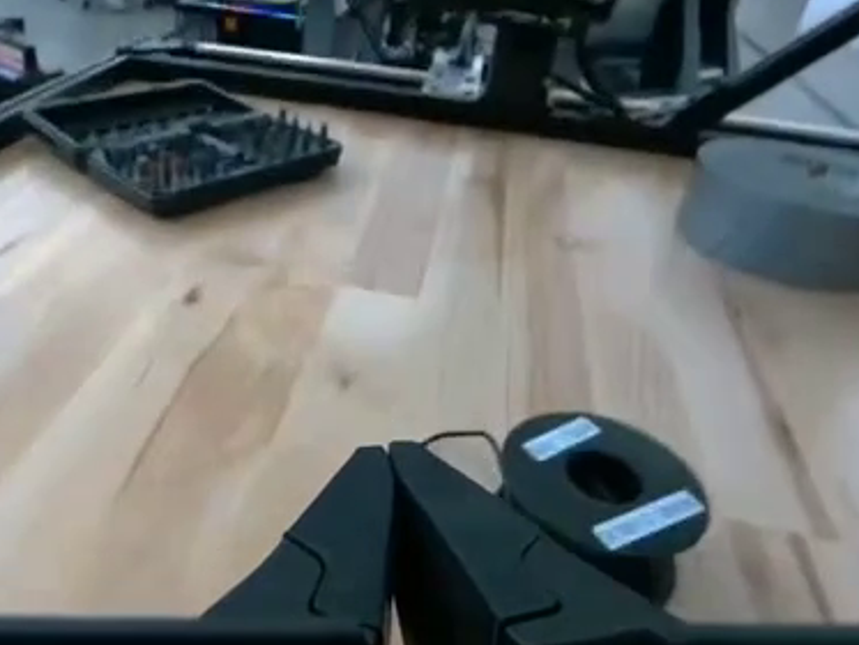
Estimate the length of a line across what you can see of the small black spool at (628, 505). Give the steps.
Physical size ~ 6.7 cm
Endpoints: (512, 432), (692, 545)
Size in pixels = sqrt((692 - 512)**2 + (545 - 432)**2) = 213 px
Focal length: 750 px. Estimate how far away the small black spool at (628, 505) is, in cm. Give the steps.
Depth = focal length * physical size / size in pixels = 750 * 6.7 / 213 = 23.6 cm
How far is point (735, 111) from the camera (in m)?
0.672
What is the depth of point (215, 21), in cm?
240.1
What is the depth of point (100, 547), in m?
0.257
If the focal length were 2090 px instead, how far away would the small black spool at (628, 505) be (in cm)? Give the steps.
Depth = focal length * physical size / size in pixels = 2090 * 6.7 / 213 = 65.7 cm
